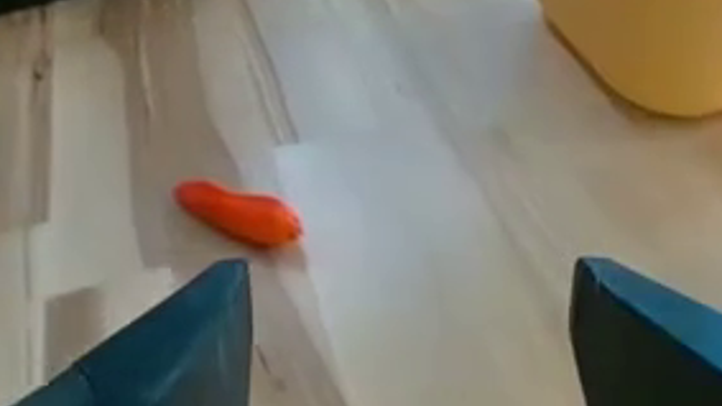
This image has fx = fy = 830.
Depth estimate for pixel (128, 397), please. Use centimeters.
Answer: 6.8 centimeters
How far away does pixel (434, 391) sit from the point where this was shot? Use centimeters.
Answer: 23.8 centimeters
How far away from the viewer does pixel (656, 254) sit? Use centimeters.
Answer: 26.4 centimeters
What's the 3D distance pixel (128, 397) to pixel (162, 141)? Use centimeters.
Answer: 28.1 centimeters
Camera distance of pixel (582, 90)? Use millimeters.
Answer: 330 millimeters
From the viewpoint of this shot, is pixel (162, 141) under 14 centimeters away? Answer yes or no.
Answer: no
